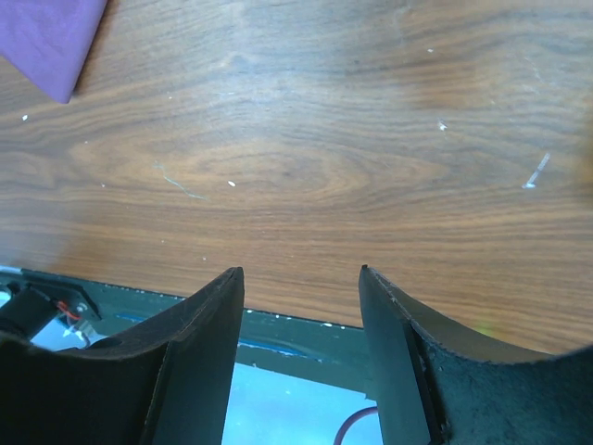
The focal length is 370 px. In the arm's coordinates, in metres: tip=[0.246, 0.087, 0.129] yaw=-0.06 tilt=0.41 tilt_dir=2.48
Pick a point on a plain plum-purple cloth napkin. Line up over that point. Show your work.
Plain plum-purple cloth napkin: pixel (46, 34)
Spot straight below the gripper: (363, 150)
Error right in the image ≈ -0.241 m
Error up in the image ≈ 0.057 m
Image right, in the arm's axes = (cos(yaw), sin(yaw)) = (cos(-0.06), sin(-0.06)) = (0.998, -0.060)
Image up, in the arm's axes = (-sin(yaw), cos(yaw)) = (0.060, 0.998)
Move = error right × image right + error up × image up = -0.241 × (0.998, -0.060) + 0.057 × (0.060, 0.998) = (-0.237, 0.071) m
Goal = tip + move = (0.246, 0.087) + (-0.237, 0.071) = (0.009, 0.158) m
Length of the move = √((-0.237)² + 0.071²) = 0.247 m
Lined up before the move (within 0.02 m)? 0.247 ≥ 0.02, so no
